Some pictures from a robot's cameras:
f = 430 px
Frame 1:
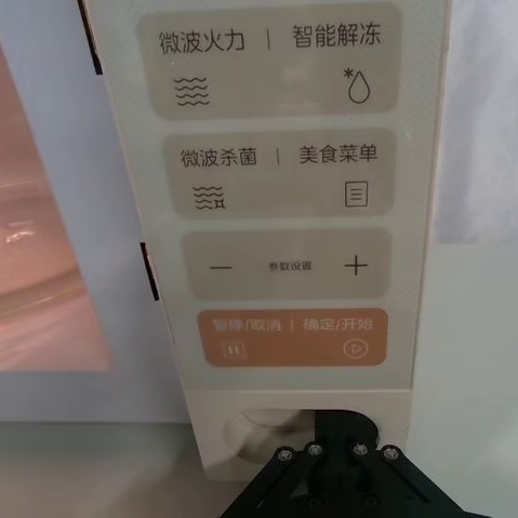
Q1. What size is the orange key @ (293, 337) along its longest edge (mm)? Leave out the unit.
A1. 59

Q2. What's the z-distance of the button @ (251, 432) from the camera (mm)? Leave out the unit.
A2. 159

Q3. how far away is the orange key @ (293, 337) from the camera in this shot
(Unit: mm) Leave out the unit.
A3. 135

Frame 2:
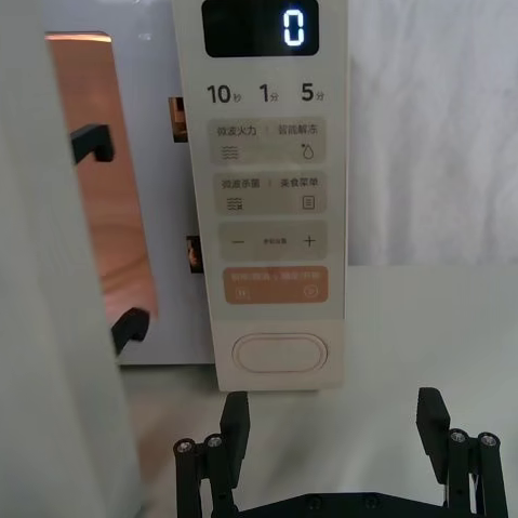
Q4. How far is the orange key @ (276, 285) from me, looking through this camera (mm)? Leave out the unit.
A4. 244

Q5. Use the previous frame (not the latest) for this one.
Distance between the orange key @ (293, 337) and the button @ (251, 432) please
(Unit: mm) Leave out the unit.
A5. 49

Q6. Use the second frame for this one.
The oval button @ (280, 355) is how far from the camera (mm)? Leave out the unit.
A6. 262

